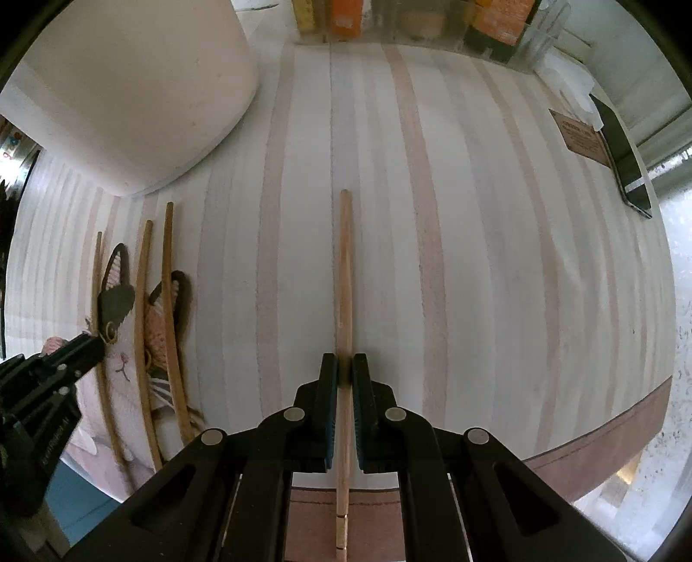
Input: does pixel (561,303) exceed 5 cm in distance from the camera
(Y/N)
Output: Y
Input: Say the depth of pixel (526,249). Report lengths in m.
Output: 0.128 m
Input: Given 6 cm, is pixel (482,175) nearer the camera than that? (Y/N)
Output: N
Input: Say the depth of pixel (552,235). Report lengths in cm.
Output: 12.9 cm
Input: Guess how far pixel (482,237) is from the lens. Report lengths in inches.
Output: 5.1 in
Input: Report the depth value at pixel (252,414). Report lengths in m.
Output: 0.122 m
